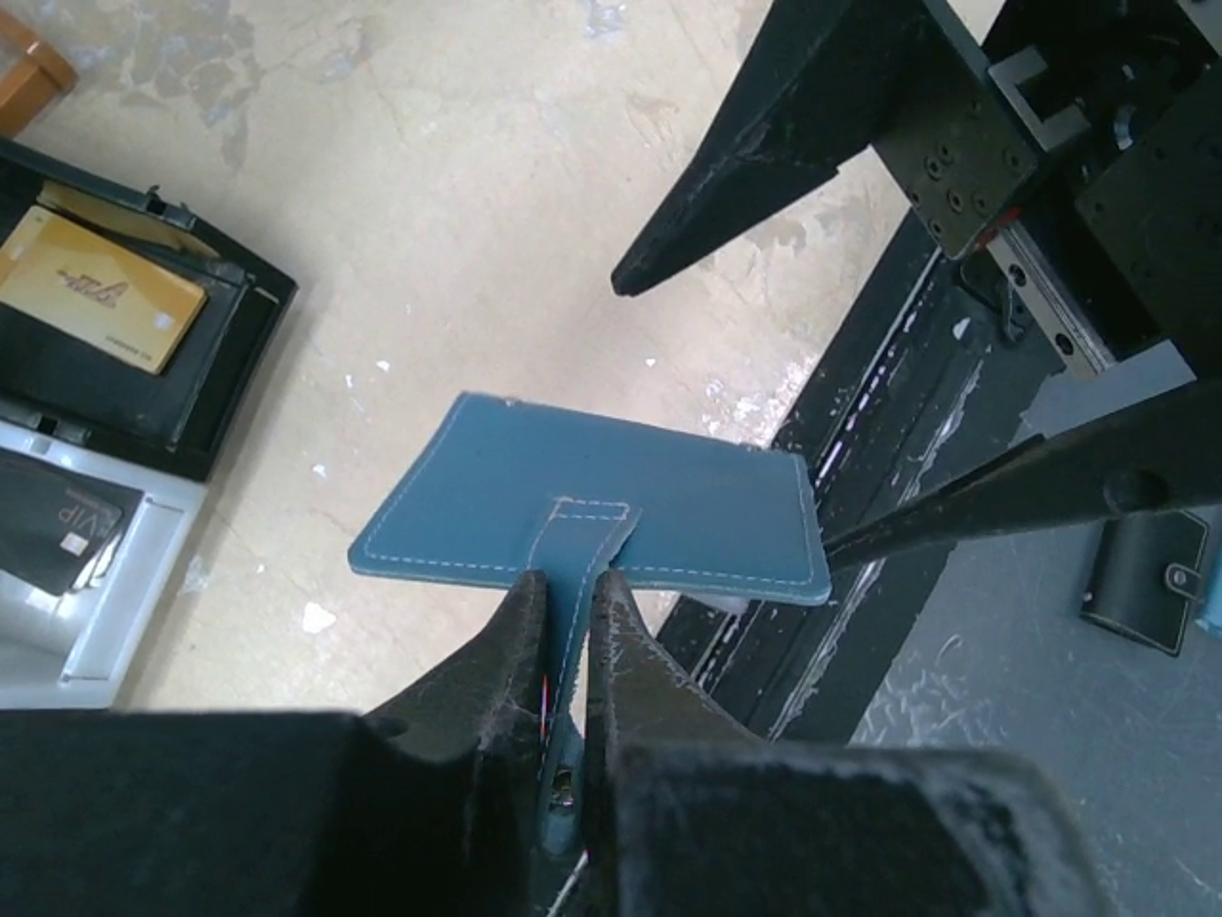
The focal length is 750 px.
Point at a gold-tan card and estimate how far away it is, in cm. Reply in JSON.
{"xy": [65, 276], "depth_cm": 39.6}
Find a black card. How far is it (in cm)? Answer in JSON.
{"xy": [58, 520], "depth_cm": 38.9}
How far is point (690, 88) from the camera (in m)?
0.50
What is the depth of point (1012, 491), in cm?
13.8
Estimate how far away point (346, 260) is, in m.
0.44
